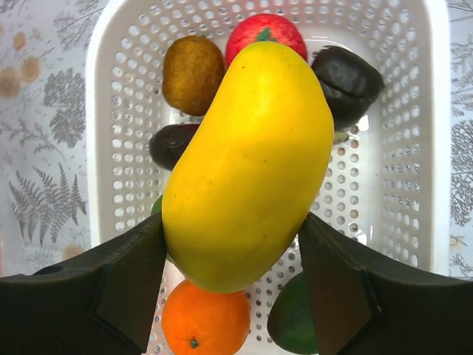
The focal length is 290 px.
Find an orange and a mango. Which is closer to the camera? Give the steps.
Orange: at (202, 322), depth ~ 22.2 cm
Mango: at (245, 180), depth ~ 10.3 cm
Depths: 10.3 < 22.2
Closer: mango
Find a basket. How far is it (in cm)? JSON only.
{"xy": [385, 194], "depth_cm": 22.7}
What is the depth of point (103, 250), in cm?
9.3
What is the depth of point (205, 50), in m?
0.237
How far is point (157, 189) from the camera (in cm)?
28.5
